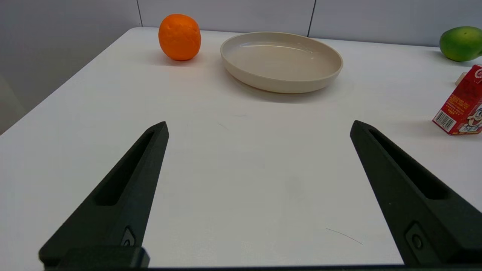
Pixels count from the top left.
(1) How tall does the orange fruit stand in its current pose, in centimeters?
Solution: 7.2 cm
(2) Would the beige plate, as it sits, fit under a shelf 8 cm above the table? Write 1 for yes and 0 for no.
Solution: 1
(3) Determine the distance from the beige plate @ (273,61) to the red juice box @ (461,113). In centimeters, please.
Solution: 28.9 cm
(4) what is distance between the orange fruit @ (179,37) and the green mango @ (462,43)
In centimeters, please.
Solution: 55.3 cm
